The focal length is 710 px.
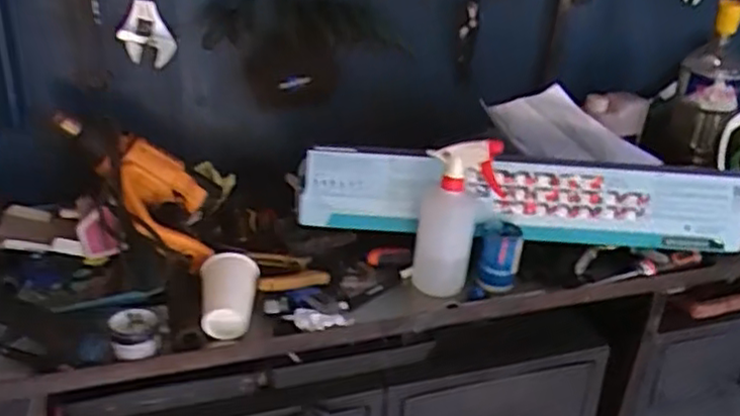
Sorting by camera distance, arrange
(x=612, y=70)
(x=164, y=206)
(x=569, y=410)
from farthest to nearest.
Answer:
1. (x=612, y=70)
2. (x=569, y=410)
3. (x=164, y=206)

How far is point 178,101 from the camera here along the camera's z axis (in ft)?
3.536

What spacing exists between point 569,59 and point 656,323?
0.483 metres

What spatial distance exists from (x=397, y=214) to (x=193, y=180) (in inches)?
11.74

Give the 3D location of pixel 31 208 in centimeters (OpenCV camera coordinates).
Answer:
(-48.7, 0.1, 102.3)

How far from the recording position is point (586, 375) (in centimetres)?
106.8

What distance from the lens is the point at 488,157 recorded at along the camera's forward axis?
2.929 ft

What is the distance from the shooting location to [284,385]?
932 mm

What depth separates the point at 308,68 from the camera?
3.515ft

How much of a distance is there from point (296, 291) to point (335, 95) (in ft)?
1.196

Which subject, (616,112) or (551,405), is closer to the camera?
(551,405)

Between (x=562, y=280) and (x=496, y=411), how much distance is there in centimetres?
22.0

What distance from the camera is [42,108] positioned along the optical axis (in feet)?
3.327

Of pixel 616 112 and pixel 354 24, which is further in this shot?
pixel 616 112

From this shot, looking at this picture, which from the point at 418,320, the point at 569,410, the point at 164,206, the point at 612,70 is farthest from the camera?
the point at 612,70

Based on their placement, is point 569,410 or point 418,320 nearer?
point 418,320

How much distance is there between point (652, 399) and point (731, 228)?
0.323 meters

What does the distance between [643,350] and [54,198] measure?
90.8 centimetres

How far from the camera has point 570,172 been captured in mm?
981

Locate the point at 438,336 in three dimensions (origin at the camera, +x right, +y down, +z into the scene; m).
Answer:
(0.093, 0.176, 0.967)

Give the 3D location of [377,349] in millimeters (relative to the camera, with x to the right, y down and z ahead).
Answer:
(10, 191, 953)

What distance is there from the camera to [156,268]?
942mm

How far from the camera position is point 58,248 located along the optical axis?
0.964 metres
